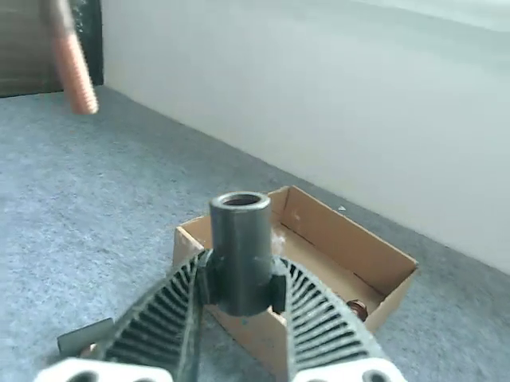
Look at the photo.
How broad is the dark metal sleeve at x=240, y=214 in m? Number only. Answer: 0.018
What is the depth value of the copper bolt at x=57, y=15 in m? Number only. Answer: 0.116
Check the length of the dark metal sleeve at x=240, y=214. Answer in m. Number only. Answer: 0.037
